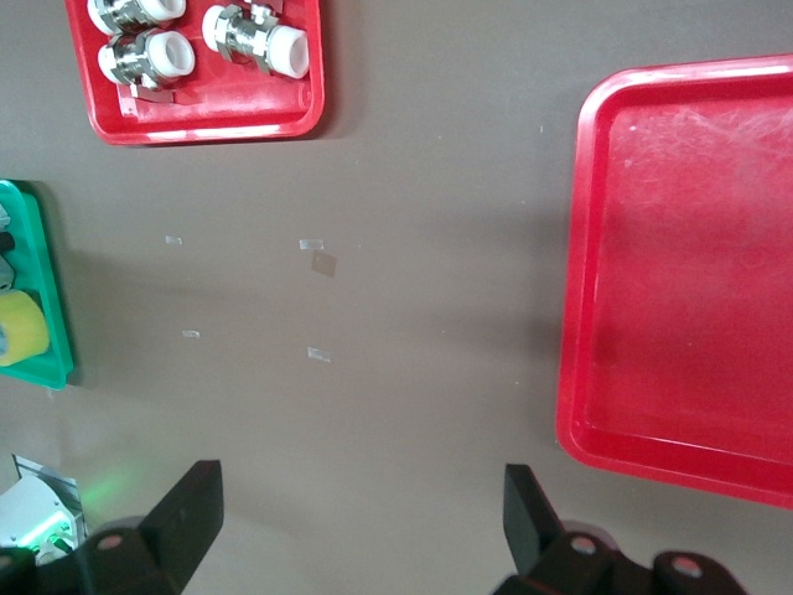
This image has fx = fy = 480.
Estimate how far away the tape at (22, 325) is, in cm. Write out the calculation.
Actual size ≈ 10.1 cm
Edge pixels: (24, 294), (24, 358)
Size in pixels = 358 − 294 = 64 px
Distance from the camera = focal length × actual size ÷ size in pixels = 480 × 10.1 ÷ 64 = 75.8 cm
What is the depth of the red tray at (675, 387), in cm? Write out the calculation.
Actual size ≈ 33.0 cm
Edge pixels: (675, 66), (675, 482)
Size in pixels = 482 − 66 = 416 px
Distance from the camera = focal length × actual size ÷ size in pixels = 480 × 33.0 ÷ 416 = 38.1 cm
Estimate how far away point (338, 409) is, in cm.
57.9
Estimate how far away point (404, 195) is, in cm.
46.7
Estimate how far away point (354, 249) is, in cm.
50.7
